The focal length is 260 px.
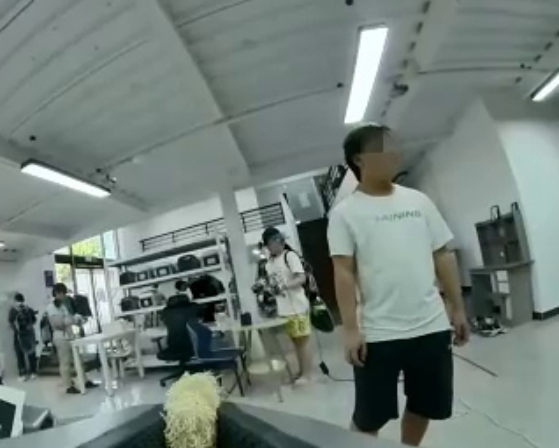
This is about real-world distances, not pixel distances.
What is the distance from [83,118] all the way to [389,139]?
248.2cm

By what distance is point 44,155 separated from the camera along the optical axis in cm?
217.7

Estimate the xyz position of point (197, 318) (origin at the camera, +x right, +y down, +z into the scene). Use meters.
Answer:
(-1.013, 1.214, 3.150)

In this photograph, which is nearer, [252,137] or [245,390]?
[245,390]

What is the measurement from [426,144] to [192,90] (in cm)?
388.1

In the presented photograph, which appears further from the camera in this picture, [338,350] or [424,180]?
[424,180]

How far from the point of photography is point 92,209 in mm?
3775

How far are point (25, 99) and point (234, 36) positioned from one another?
5.747ft

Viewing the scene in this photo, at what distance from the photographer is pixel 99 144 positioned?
247.3 centimetres

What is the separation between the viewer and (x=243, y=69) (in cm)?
227.0

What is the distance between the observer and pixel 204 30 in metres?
1.75

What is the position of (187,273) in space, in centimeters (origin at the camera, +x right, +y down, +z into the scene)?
(-129.5, 68.8, 358.6)

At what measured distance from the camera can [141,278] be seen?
363.4 centimetres

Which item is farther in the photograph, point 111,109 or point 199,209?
point 199,209

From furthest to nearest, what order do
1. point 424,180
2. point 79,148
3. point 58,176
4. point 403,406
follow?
point 424,180 > point 79,148 > point 58,176 > point 403,406

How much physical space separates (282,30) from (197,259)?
2.90 metres

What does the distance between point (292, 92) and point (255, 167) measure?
1619mm

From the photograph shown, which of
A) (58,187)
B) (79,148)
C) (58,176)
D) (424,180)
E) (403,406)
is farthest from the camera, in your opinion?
(424,180)

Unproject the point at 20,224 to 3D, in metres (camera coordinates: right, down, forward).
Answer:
(-4.246, -0.199, 3.125)

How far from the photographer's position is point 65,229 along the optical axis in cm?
407.0

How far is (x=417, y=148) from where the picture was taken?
469.4 centimetres

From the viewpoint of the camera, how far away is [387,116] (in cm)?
352.6

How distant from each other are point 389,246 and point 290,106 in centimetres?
235.9
